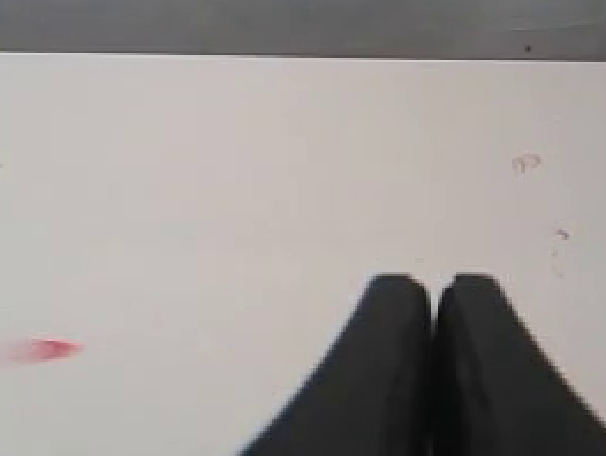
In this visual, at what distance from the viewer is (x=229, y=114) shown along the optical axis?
64.3cm

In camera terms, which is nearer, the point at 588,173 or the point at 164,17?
the point at 588,173

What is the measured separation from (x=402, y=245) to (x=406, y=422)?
43.7 cm

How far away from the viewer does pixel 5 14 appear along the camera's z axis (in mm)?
1008

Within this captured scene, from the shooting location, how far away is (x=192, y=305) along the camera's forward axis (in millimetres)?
493

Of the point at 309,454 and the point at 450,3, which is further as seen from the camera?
the point at 450,3

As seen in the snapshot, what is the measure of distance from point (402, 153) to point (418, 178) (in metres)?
0.028

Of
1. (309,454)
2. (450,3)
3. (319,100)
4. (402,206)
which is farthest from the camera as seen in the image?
(450,3)

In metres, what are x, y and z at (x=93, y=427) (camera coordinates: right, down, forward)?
(-0.075, 0.071, 0.435)

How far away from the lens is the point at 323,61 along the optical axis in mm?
699

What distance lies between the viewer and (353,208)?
0.552 m

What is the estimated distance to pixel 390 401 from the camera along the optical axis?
0.090 m

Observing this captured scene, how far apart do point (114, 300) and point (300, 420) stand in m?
0.420

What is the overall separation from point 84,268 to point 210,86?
0.190m

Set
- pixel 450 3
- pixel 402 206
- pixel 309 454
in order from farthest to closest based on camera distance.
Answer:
1. pixel 450 3
2. pixel 402 206
3. pixel 309 454

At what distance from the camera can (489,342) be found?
0.100 meters

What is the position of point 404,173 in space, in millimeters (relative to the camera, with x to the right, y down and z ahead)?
(51, -27, 578)

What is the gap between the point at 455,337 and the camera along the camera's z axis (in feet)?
0.332

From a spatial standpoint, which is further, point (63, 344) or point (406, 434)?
point (63, 344)

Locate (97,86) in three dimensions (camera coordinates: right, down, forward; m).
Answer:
(-0.120, -0.084, 0.681)

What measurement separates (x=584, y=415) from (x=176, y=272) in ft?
1.419

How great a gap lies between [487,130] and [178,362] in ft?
0.779

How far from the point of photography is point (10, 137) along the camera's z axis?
24.73 inches
